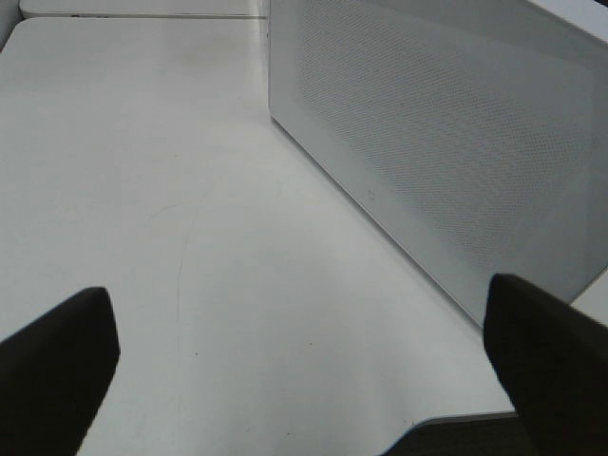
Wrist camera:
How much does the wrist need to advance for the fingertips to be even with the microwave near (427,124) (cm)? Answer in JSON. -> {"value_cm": 22.7}
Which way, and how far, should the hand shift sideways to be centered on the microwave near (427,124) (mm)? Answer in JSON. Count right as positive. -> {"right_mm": 92}
